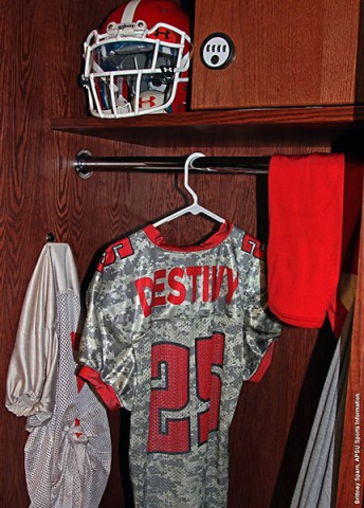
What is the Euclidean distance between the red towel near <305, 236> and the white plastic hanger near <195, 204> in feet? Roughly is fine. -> ~1 foot
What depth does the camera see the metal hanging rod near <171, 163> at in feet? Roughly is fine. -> ~7 feet
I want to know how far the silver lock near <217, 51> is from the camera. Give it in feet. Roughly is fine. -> ~6 feet
